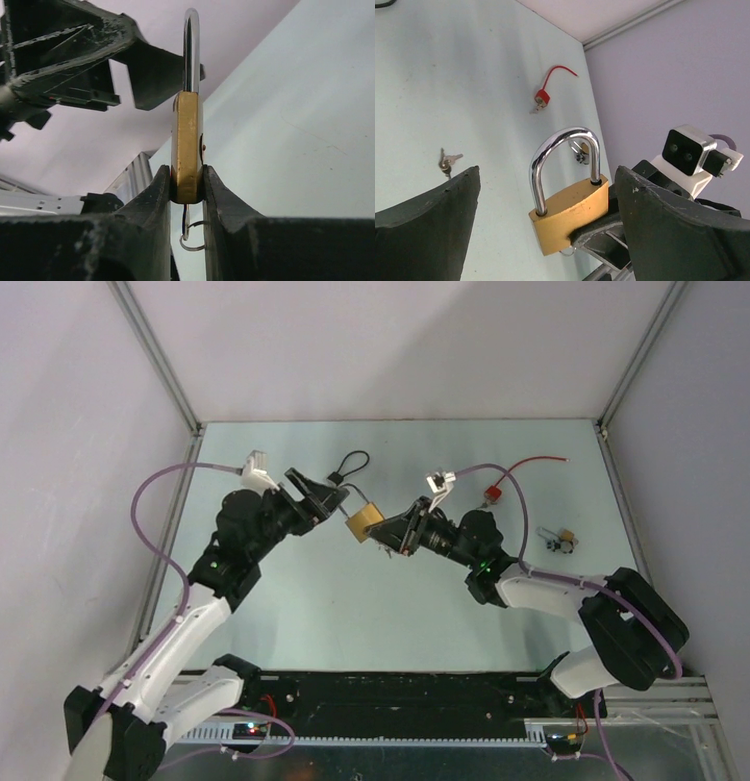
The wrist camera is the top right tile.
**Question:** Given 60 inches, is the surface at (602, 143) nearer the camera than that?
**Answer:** Yes

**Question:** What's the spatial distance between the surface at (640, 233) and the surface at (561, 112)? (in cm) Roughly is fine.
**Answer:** 58 centimetres

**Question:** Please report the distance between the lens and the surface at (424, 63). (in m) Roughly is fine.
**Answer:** 0.38 metres

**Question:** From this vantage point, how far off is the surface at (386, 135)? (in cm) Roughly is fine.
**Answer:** 31 centimetres

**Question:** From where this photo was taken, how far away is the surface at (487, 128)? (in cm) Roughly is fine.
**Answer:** 46 centimetres

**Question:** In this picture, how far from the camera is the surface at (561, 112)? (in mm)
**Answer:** 679 millimetres

